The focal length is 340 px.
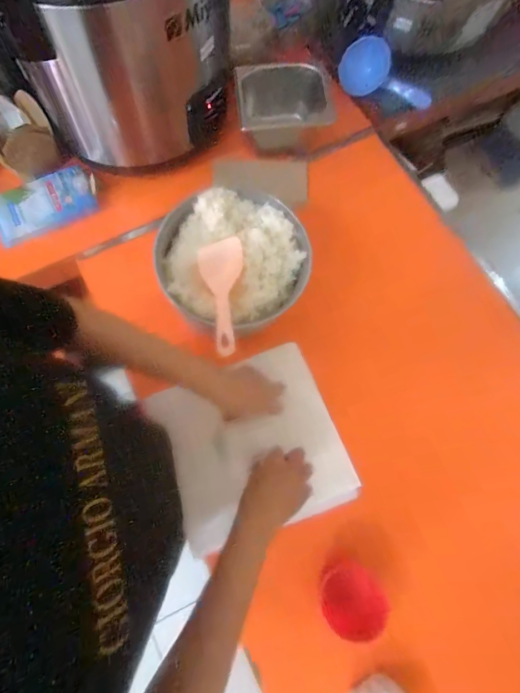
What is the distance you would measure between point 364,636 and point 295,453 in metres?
0.258

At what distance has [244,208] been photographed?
52.7 cm

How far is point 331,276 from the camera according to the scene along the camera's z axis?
2.651 ft

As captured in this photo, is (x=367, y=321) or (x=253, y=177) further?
(x=367, y=321)

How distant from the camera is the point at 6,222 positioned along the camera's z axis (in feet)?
1.892

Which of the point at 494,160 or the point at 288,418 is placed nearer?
the point at 288,418

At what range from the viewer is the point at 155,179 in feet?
2.166

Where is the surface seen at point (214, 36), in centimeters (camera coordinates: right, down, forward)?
(-7.7, -48.7, 51.2)

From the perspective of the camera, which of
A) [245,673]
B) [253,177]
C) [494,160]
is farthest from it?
[494,160]

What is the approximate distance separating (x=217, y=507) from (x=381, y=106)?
89.6cm

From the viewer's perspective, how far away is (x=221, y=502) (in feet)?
1.782

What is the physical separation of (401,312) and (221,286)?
1.585ft

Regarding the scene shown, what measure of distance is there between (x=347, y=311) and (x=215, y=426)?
1.411 ft

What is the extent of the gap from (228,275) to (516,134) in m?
1.813

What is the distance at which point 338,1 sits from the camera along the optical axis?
2.290 feet

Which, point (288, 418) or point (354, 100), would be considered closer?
point (288, 418)

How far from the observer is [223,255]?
506mm

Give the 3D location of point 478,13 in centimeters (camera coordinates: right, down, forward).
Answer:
(40.2, -63.5, 69.4)

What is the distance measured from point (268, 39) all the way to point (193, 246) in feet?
1.858

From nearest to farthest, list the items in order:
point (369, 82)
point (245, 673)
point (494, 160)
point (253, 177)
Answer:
1. point (245, 673)
2. point (253, 177)
3. point (369, 82)
4. point (494, 160)

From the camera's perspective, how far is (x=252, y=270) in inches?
19.94

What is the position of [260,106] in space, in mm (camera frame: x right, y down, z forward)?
(-7, -508, 704)

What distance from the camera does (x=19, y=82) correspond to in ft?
1.701
